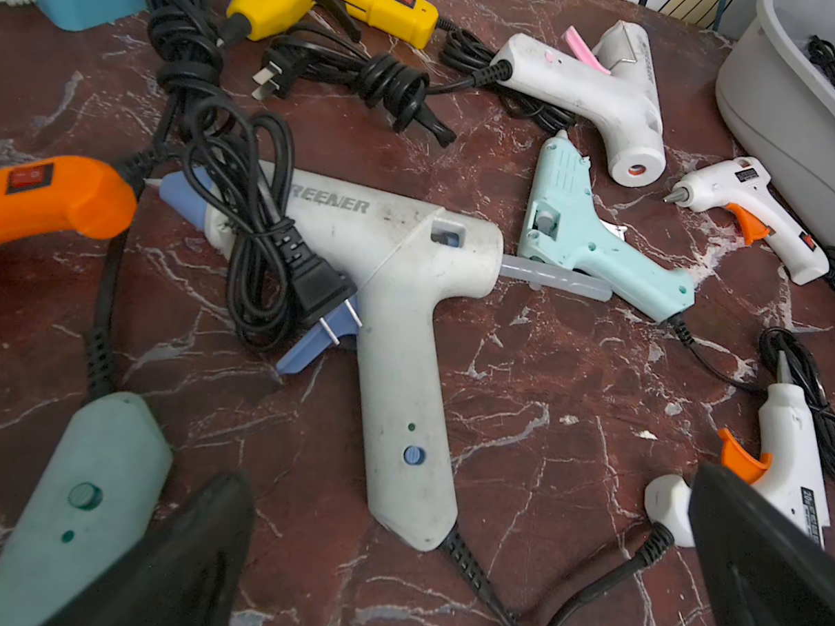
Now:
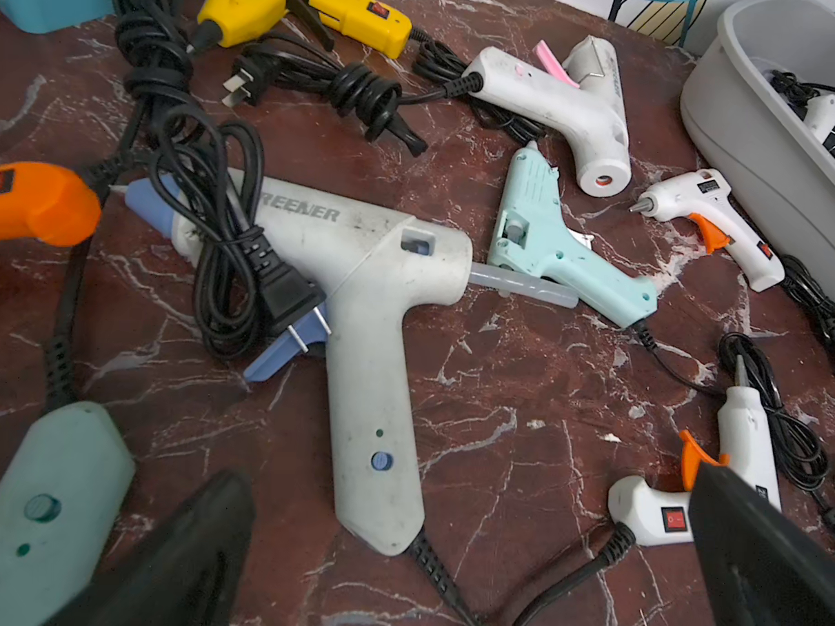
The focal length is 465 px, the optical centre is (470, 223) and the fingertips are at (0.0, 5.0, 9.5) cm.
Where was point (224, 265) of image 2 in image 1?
[256, 258]
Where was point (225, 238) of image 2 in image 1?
[257, 230]
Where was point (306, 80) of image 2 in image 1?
[333, 72]
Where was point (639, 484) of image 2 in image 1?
[678, 483]
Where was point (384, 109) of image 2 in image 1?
[412, 100]
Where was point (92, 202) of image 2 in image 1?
[127, 195]
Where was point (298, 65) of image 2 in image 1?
[326, 56]
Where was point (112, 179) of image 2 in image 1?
[146, 172]
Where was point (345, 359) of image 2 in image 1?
[376, 352]
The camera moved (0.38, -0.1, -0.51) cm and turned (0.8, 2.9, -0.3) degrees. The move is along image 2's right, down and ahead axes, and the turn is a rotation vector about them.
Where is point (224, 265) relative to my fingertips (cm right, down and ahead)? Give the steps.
Same point in image 1: (256, 258)
Lens distortion: small
Without the rotation = (256, 258) rotated by (-0.8, -2.9, 0.3) degrees = (226, 264)
Parallax in x = 226 − 224 = 2 px, too small to triangulate
Depth ≈ 19.7 cm
Right of the camera = (x − centre x) × depth ÷ focal length = (224 − 470) × 19.7 ÷ 465 = -10.4 cm
Down from the camera = (y − centre y) × depth ÷ focal length = (265 − 223) × 19.7 ÷ 465 = 1.8 cm
From the fingertips = (right, down, depth) − fingertips = (-10.4, 1.8, 19.7) − (0.0, 5.0, 9.5) = (-10.4, -3.2, 10.2) cm
If I closed now, would that point be between the fingertips? no
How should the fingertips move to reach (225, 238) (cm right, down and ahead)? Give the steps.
Same point in image 1: (257, 230)
Lens distortion: small
Without the rotation = (257, 230) rotated by (-0.8, -2.9, 0.3) degrees = (228, 236)
Parallax in x = 228 − 225 = 3 px, too small to triangulate
Depth ≈ 18.9 cm
Right of the camera = (x − centre x) × depth ÷ focal length = (225 − 470) × 18.9 ÷ 465 = -10.0 cm
Down from the camera = (y − centre y) × depth ÷ focal length = (238 − 223) × 18.9 ÷ 465 = 0.6 cm
From the fingertips = (right, down, depth) − fingertips = (-10.0, 0.6, 18.9) − (0.0, 5.0, 9.5) = (-10.0, -4.4, 9.4) cm
If I closed now, would that point be between the fingertips? no
